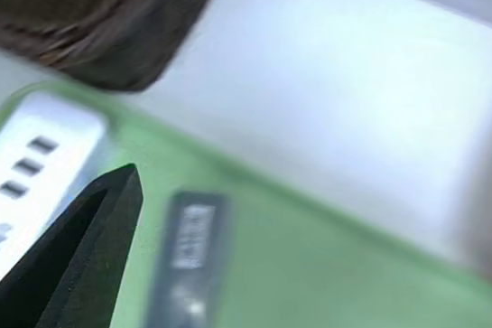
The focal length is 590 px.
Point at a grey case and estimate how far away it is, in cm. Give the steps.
Location: (178, 304)
Opposite edges: (148, 305), (209, 317)
Size in the image = sqrt((209 - 148)**2 + (317 - 305)**2) = 62 px
Real size ~ 3.1 cm
Depth = focal length * real size / size in the image = 590 * 3.1 / 62 = 29.5 cm
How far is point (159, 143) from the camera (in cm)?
35.3
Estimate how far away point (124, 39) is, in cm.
28.2
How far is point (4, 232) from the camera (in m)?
0.298
